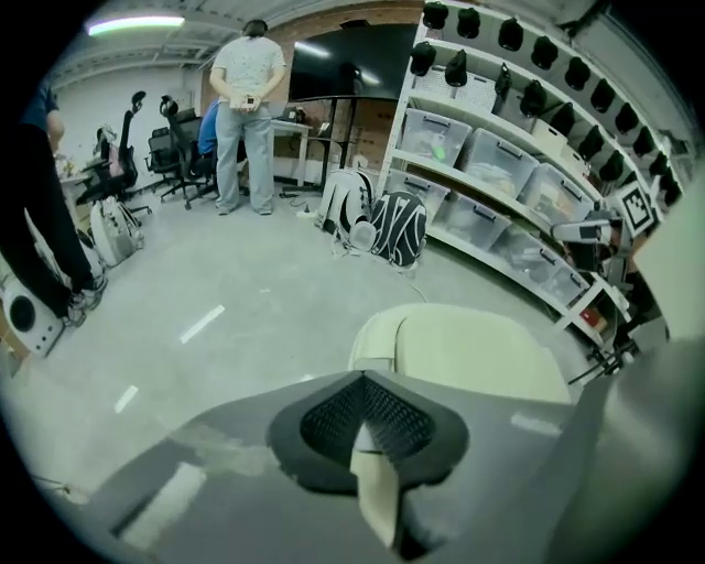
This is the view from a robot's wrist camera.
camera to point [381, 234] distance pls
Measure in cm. 92.6 centimetres
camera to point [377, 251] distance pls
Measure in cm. 100.9 centimetres
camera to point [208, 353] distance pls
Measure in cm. 42.7 centimetres
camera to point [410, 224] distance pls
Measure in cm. 82.4 centimetres
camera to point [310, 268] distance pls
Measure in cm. 82.9 centimetres
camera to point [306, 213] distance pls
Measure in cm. 124.7 centimetres
